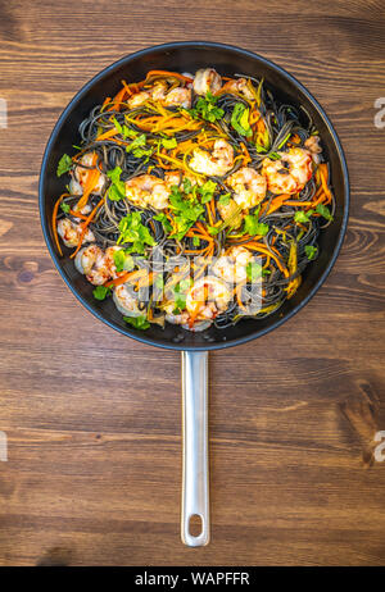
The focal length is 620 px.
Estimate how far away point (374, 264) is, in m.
0.64
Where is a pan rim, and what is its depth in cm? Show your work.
Pixel: (193, 46)
Edge pixels: (139, 51), (247, 341)
Size in pixels = √((247 - 139)² + (341 - 51)²) = 309 px
Real size ≈ 26.9 cm
Distance = focal length · real size / size in pixels = 620 · 26.9 / 309 = 54.0 cm
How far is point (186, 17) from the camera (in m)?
0.62
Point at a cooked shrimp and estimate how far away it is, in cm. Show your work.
Pixel: (163, 96)
Edge pixels: (128, 99), (190, 95)
Size in pixels = √((190 - 128)² + (99 - 95)²) = 62 px
Real size ≈ 5.7 cm
Distance = focal length · real size / size in pixels = 620 · 5.7 / 62 = 57.0 cm
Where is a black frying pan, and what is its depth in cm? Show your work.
Pixel: (173, 333)
Edge pixels: (189, 41), (204, 541)
Size in pixels = √((204 - 189)² + (541 - 41)²) = 500 px
Real size ≈ 45.6 cm
Distance = focal length · real size / size in pixels = 620 · 45.6 / 500 = 56.5 cm
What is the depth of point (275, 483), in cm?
65.7
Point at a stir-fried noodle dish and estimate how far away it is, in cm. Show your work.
Pixel: (194, 199)
Edge pixels: (53, 227), (327, 173)
Size in pixels = √((327 - 53)² + (227 - 173)²) = 279 px
Real size ≈ 25.8 cm
Distance = focal length · real size / size in pixels = 620 · 25.8 / 279 = 57.3 cm
